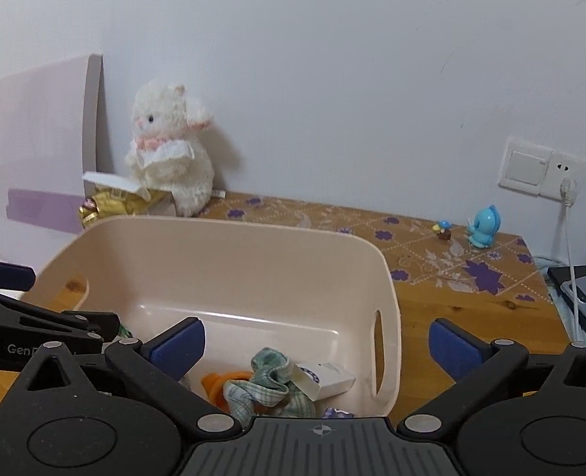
please estimate depth for the point at (324, 380)
Measure in millimeters.
282
Which of these two is further from the camera: the surface at (215, 55), the surface at (503, 332)?
surface at (215, 55)
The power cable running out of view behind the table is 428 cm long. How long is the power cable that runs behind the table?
428 cm
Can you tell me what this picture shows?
A robot's black gripper reaches toward an open cream-coloured bin with assorted items inside, on a wooden table with a white stuffed animal and a few small objects near the wall.
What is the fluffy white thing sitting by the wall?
A stuffed animal
Depth-wise, the surface at (72, 73) or the surface at (86, 261): which comes first?
surface at (86, 261)
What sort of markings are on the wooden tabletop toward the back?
Dark purple splotches
